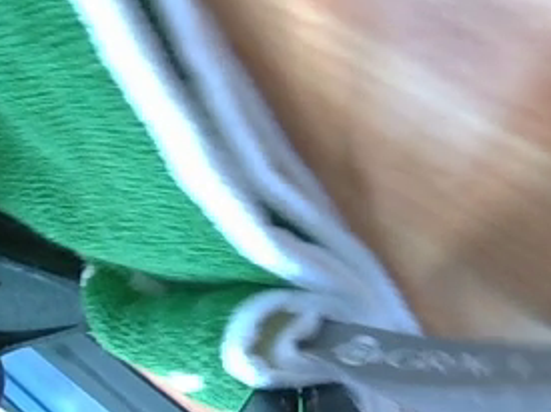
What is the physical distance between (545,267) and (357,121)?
31 mm

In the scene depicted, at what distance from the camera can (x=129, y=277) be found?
15.7 cm

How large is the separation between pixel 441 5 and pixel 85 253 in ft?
0.319

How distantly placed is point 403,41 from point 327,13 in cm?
1.0

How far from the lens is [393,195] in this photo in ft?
0.357

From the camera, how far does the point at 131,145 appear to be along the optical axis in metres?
0.112

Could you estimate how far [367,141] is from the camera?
104mm

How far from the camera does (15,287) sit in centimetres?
18.6

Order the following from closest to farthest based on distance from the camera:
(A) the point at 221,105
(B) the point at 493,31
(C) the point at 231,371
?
(B) the point at 493,31 → (A) the point at 221,105 → (C) the point at 231,371

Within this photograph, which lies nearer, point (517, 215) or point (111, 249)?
point (517, 215)

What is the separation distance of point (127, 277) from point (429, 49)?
9.3cm

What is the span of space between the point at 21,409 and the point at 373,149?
70.0 centimetres

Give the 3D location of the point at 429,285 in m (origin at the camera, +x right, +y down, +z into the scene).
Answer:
(0.024, 0.012, 0.120)

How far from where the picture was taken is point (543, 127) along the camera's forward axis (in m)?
0.081

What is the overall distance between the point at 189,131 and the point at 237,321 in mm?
33

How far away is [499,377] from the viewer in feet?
0.348

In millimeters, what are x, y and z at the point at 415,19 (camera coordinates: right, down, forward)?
(15, -20, 82)

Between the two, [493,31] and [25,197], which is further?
[25,197]

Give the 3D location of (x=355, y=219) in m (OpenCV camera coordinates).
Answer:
(0.012, 0.002, 0.120)

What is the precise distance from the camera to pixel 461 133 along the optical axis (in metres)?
0.090

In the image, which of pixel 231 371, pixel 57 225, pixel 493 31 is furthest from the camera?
pixel 57 225

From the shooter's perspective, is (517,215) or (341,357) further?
(341,357)

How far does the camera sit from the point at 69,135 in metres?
0.120
